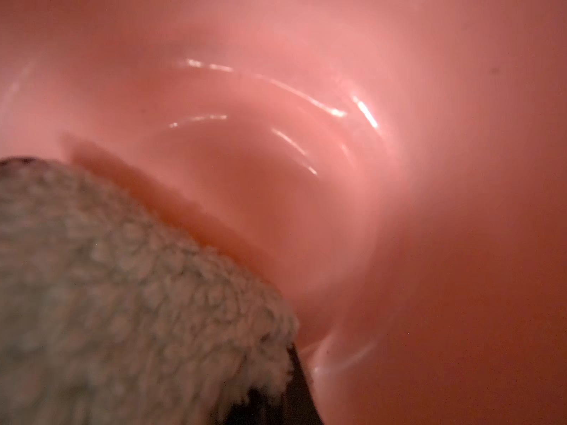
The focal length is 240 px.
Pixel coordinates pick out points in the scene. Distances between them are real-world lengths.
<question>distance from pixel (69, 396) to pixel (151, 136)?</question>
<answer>6.8 centimeters</answer>
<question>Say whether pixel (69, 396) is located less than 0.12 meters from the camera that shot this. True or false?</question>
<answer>True</answer>
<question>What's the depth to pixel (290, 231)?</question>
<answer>8.3 centimeters</answer>
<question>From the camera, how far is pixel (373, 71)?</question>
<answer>6.2 centimeters</answer>
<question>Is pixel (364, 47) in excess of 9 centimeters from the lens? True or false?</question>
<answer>False</answer>
